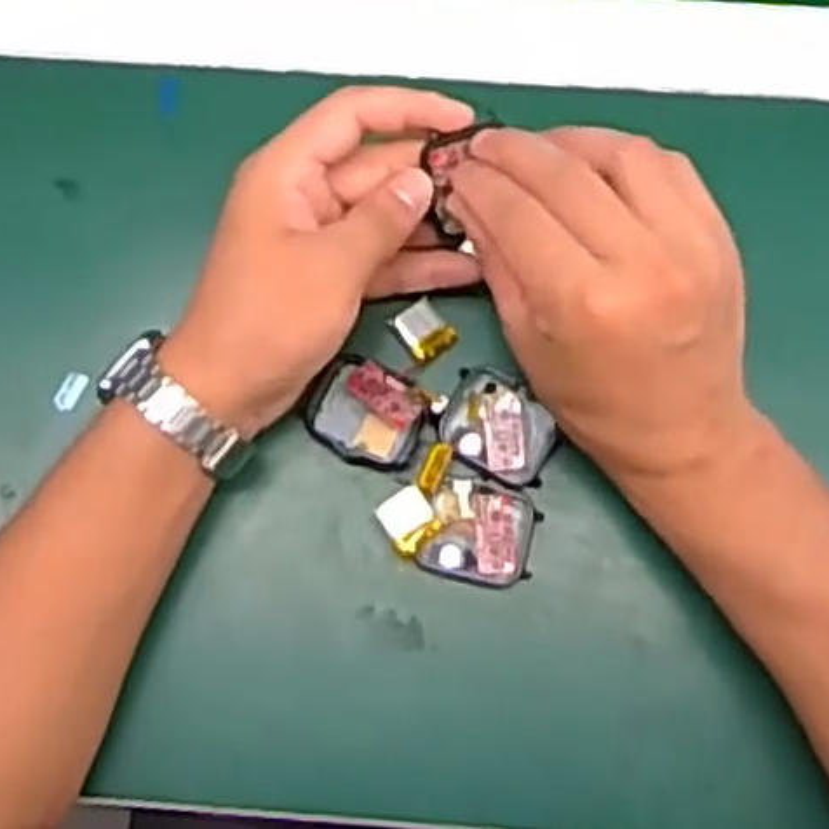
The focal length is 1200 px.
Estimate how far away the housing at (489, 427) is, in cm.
46.6
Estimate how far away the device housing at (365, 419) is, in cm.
46.7
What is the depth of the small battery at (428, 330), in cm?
47.6
